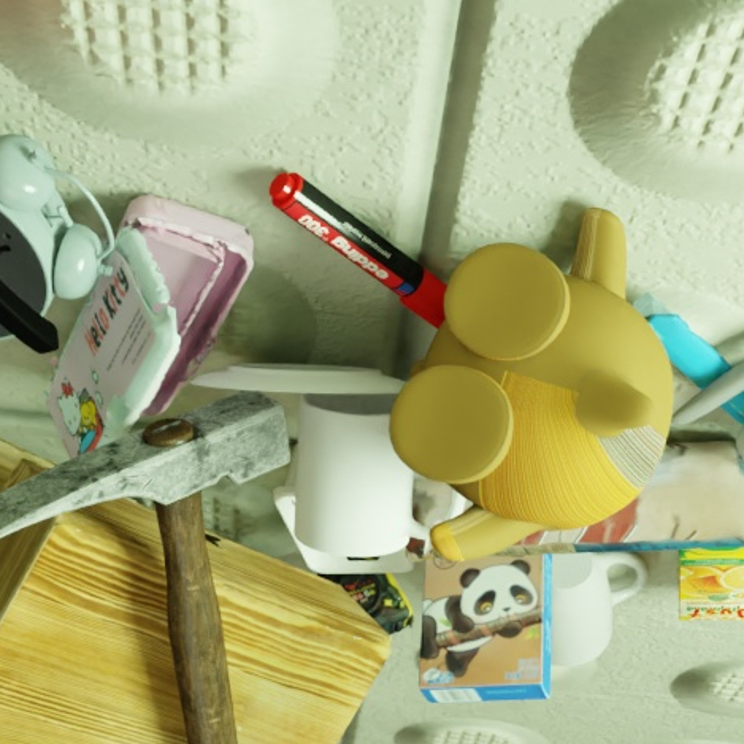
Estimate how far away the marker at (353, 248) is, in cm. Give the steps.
Edge pixels: (271, 182), (444, 310)
Physical size parallel to the image plane ≈ 11.8 cm
Apparent size = sqrt((444 - 271)^2 + (310 - 182)^2) = 215 px
Focal length ≈ 1460 px
Depth = focal length * physical size / apparent size = 1460 * 11.8 / 215 = 80.1 cm
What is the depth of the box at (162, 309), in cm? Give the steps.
Edge pixels: (190, 206), (76, 454)
Physical size parallel to the image plane ≈ 15.8 cm
Apparent size = sqrt((190 - 76)^2 + (454 - 206)^2) = 273 px
Depth = focal length * physical size / apparent size = 1460 * 15.8 / 273 = 84.5 cm
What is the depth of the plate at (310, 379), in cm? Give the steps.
Edge pixels: (195, 377), (403, 382)
Physical size parallel to the image plane ≈ 12.4 cm
Apparent size = sqrt((403 - 195)^2 + (382 - 377)^2) = 208 px
Depth = focal length * physical size / apparent size = 1460 * 12.4 / 208 = 87.0 cm
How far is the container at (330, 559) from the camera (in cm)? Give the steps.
Edge pixels: (272, 502), (411, 502)
Physical size parallel to the image plane ≈ 9.8 cm
Apparent size = 411 - 272 = 139 px
Depth = focal length * physical size / apparent size = 1460 * 9.8 / 139 = 102.9 cm
